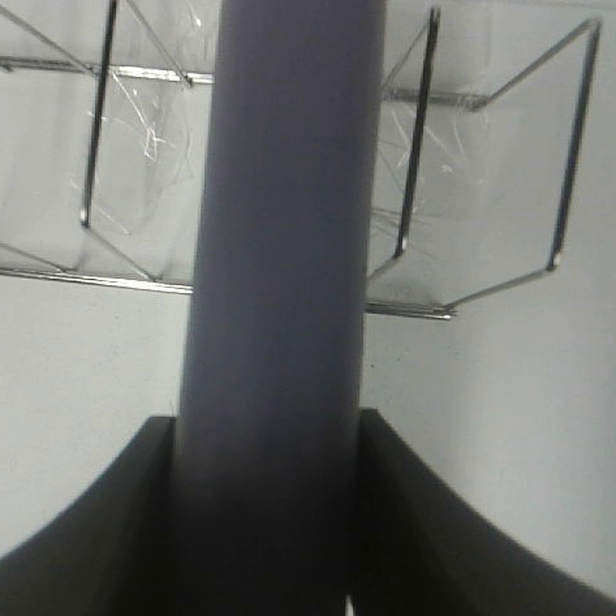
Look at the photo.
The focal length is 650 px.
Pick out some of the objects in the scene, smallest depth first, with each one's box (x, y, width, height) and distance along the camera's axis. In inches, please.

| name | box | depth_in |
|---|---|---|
| clear plastic bag | [369, 7, 122, 296] | 9.9 |
| clear plastic bag | [115, 0, 105, 72] | 10.2 |
| clear plastic bag | [92, 73, 101, 161] | 10.3 |

